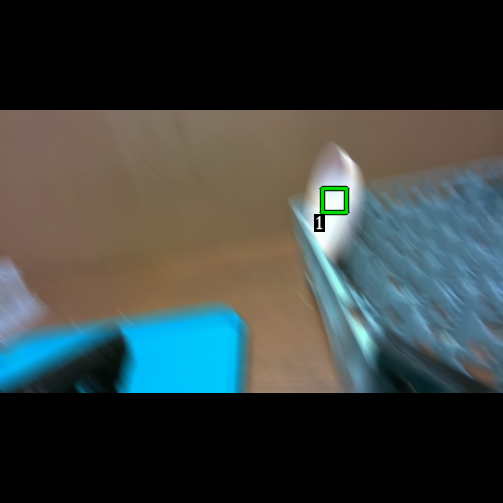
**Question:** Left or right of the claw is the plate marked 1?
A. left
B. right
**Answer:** B.

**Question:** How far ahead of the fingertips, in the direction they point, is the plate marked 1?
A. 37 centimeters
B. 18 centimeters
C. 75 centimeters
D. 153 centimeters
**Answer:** A.

